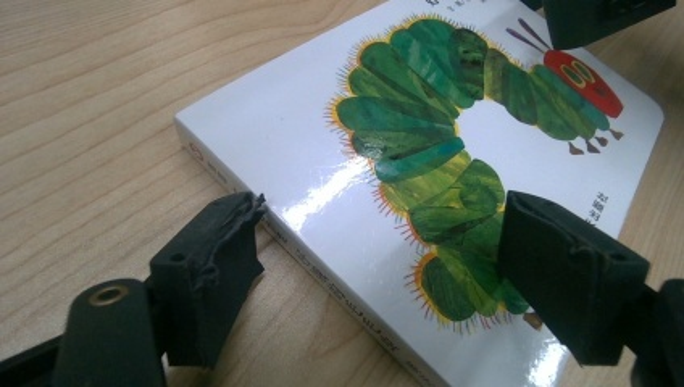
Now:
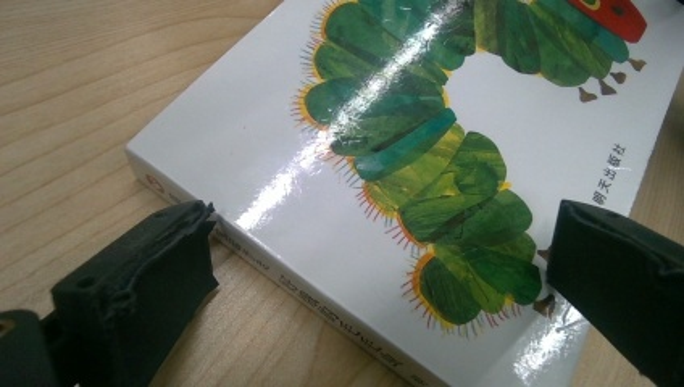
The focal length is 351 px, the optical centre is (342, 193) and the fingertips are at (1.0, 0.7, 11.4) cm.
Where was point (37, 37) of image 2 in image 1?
[80, 13]
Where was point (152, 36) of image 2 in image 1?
[181, 10]
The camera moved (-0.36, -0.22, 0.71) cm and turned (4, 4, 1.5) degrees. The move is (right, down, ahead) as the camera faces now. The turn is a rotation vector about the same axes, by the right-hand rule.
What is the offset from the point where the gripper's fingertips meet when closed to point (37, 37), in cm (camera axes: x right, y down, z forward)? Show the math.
In image 1: (80, 13)
Lens distortion: small
Without the rotation = (80, 13) rotated by (-4, -4, -1.5) degrees = (45, 41)
Disparity in x = 45 − 37 = 8 px, too small to triangulate
Depth ≈ 12.2 cm
Right of the camera = (x − centre x) × depth / focal length = (37 − 342) × 12.2 / 351 = -10.6 cm
Down from the camera = (y − centre y) × depth / focal length = (37 − 193) × 12.2 / 351 = -5.4 cm
From the fingertips = (right, down, depth) − fingertips = (-10.6, -5.4, 12.2) − (1.0, 0.7, 11.4) = (-11.6, -6.1, 0.8) cm
Would closing now pinch that exact spot? no
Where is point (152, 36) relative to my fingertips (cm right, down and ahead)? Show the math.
In image 1: (181, 10)
Lens distortion: small
Without the rotation = (181, 10) rotated by (-4, -4, -1.5) degrees = (152, 39)
Disparity in y = 39 − 36 = 3 px, too small to triangulate
Depth ≈ 13.8 cm
Right of the camera ≈ -7.6 cm
Down from the camera ≈ -6.3 cm
From the fingertips = (right, down, depth) − fingertips = (-7.6, -6.3, 13.8) − (1.0, 0.7, 11.4) = (-8.6, -7.0, 2.4) cm
Would closing now pinch that exact spot? no
